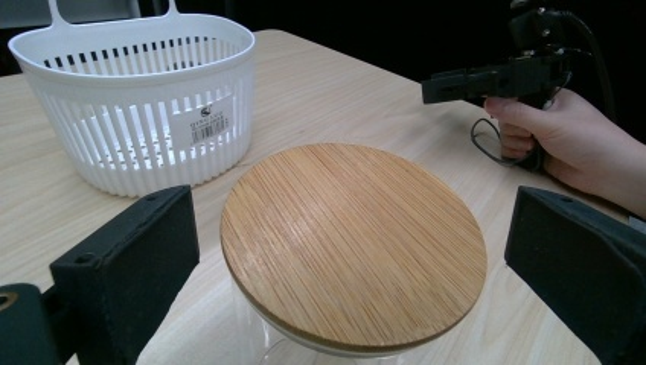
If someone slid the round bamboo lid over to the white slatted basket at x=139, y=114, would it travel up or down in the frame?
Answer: up
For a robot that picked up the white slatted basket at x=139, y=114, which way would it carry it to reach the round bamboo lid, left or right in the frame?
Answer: right
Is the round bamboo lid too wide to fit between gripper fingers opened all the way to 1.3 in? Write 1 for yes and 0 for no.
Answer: 1
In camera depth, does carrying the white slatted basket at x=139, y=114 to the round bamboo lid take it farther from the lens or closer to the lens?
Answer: closer
